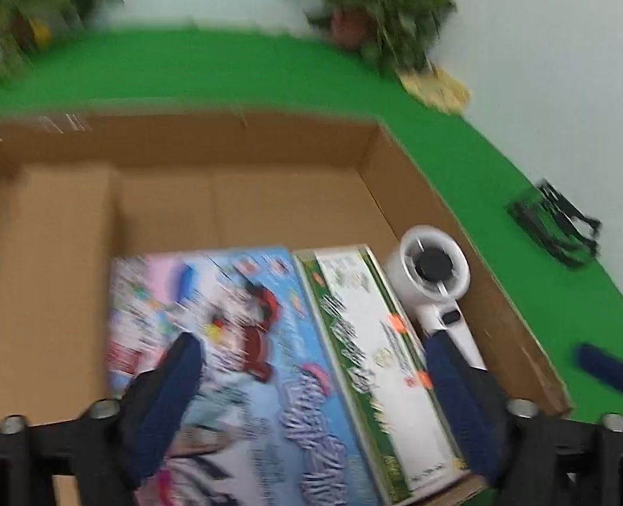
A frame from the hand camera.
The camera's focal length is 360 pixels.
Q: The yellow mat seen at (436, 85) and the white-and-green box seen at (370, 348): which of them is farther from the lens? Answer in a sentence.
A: Between the yellow mat seen at (436, 85) and the white-and-green box seen at (370, 348), the more distant from the lens is the yellow mat.
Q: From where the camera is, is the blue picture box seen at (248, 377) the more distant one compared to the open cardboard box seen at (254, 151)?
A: no
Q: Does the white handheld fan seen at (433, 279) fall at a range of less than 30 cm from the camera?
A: yes
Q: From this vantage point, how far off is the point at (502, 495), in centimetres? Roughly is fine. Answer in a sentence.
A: Relative to the camera, the point at (502, 495) sits at a depth of 5 cm.
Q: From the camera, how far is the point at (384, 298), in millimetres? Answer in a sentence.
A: The camera sees the point at (384, 298) at a depth of 223 mm.
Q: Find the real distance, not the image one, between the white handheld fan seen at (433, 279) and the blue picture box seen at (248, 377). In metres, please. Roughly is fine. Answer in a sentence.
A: The 3D distance between the white handheld fan seen at (433, 279) and the blue picture box seen at (248, 377) comes to 0.13 m.
